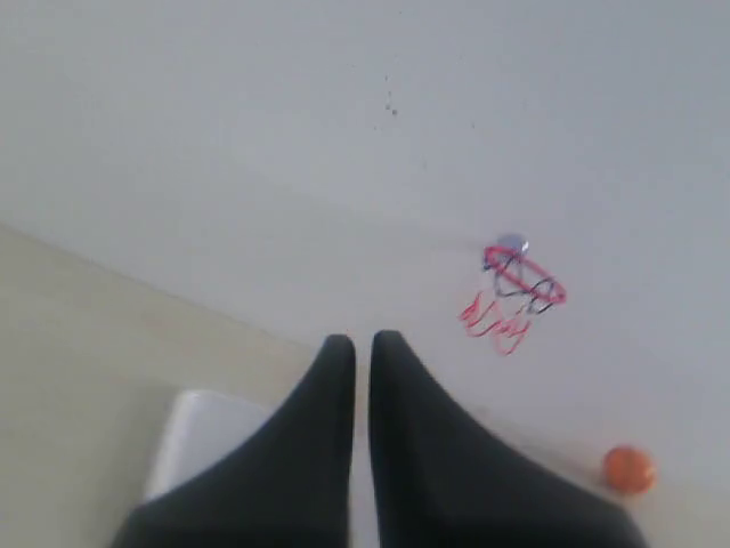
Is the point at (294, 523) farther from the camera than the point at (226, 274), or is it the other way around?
point at (226, 274)
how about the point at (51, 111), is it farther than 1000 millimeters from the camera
No
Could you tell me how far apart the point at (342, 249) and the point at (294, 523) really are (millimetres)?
627
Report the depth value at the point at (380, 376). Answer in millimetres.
97
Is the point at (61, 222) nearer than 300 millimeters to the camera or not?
No
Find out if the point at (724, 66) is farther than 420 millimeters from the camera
Yes
